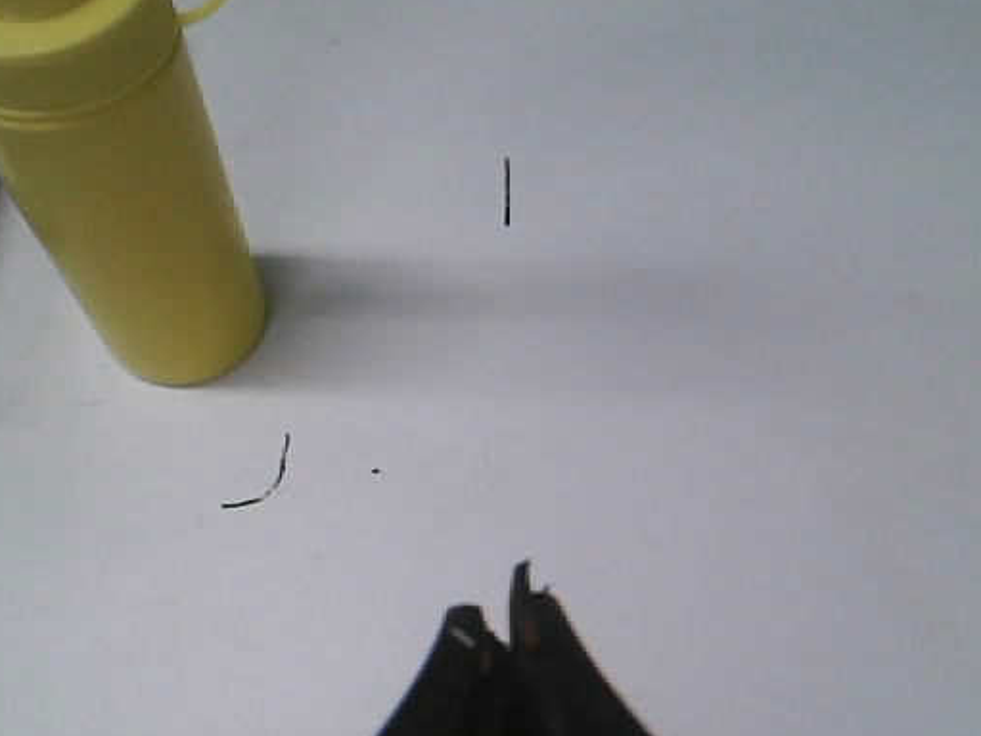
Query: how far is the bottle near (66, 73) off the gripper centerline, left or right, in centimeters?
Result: Left by 10.5 cm.
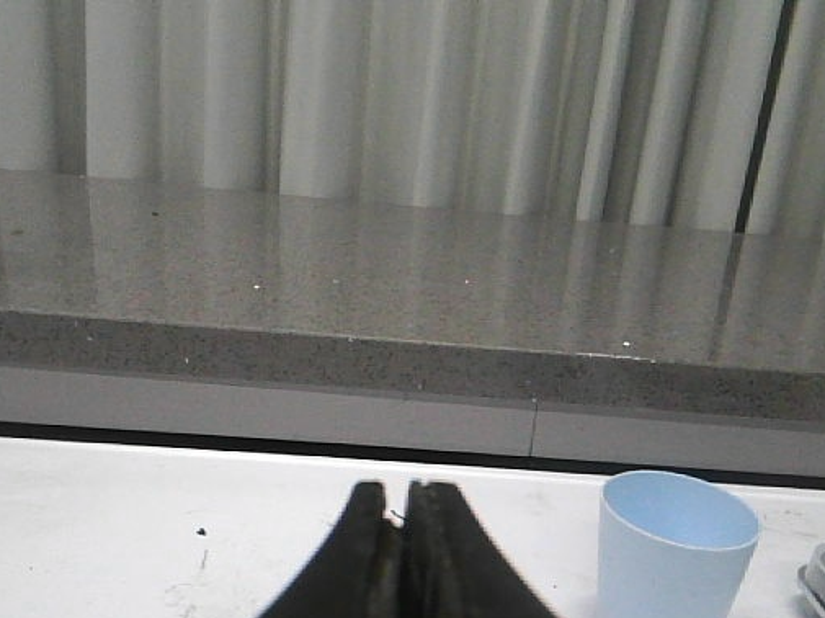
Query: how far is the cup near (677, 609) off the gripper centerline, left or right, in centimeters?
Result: Right by 12.8 cm.
